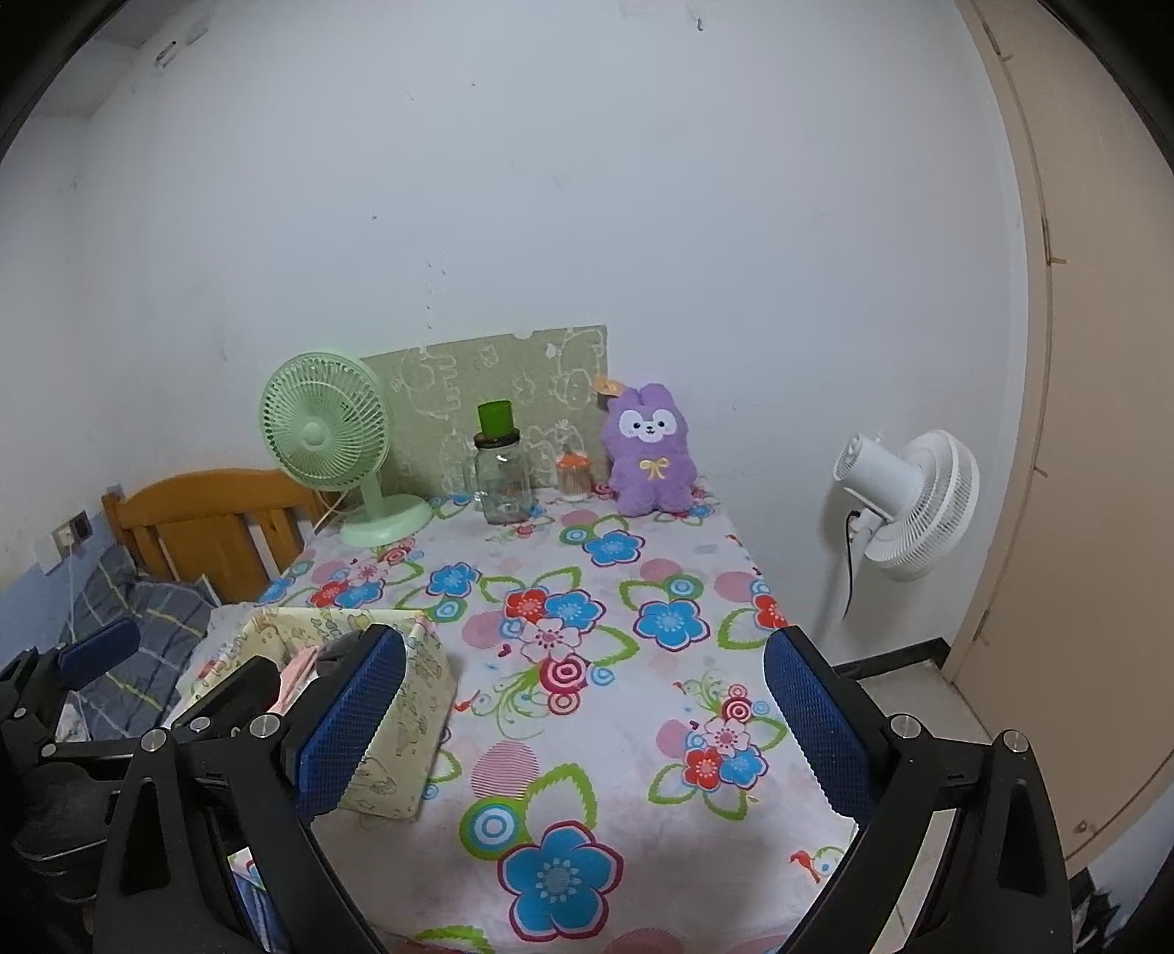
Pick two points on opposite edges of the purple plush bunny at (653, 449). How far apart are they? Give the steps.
True span ≈ 11.9 cm
Opposite edges: (612, 457), (686, 443)
Span in pixels = √((686 - 612)² + (457 - 443)²) = 75 px
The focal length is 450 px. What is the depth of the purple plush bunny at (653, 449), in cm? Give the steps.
Distance = focal length × true span / span in pixels = 450 × 11.9 / 75 = 71.4 cm
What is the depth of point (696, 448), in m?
0.806
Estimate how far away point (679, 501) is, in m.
0.681
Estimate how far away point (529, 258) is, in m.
0.665
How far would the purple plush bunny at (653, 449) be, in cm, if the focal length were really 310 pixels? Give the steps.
Distance = focal length × true span / span in pixels = 310 × 11.9 / 75 = 49.2 cm
